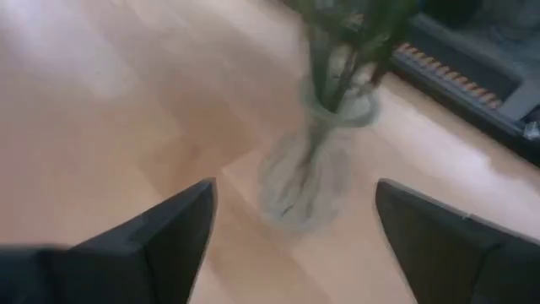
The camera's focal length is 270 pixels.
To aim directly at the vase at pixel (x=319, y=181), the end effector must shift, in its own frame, down.
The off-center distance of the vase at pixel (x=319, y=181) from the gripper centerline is 3.2 centimeters to the right.
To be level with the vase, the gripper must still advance 11.5 centimeters.
